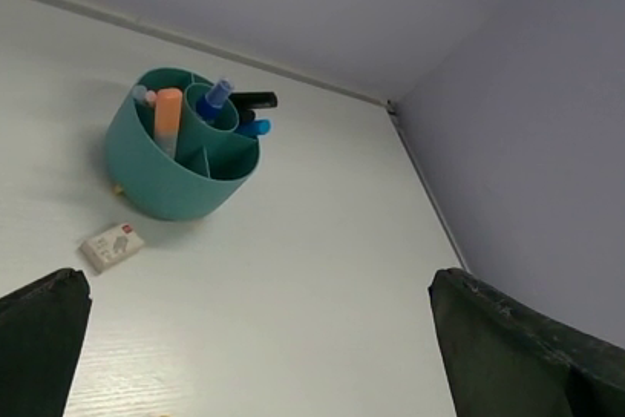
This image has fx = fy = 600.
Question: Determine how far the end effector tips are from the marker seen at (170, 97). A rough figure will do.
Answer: 410 millimetres

